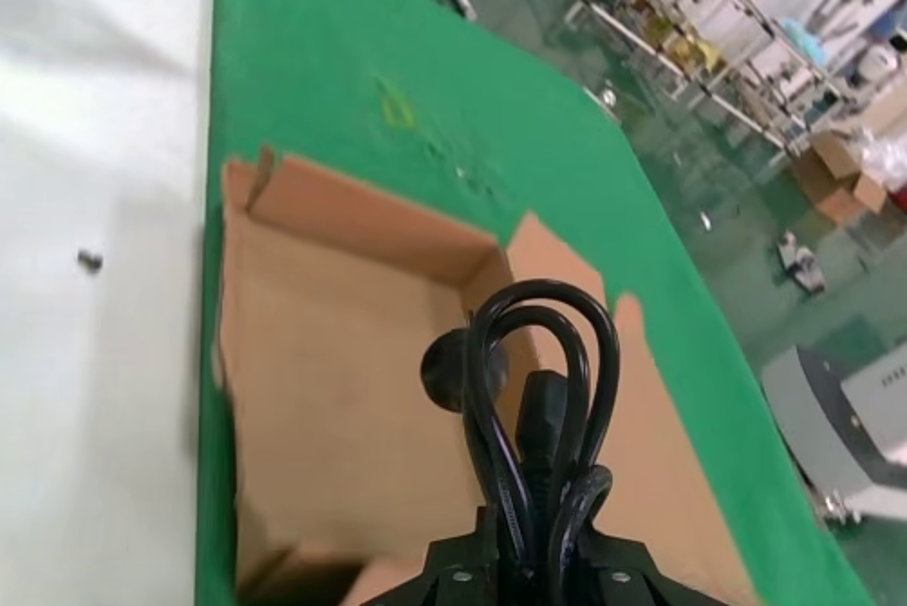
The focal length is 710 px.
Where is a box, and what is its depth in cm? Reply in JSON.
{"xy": [828, 172], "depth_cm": 512.5}
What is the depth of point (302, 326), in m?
0.424
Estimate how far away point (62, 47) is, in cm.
45.7
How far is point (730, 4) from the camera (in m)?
4.931
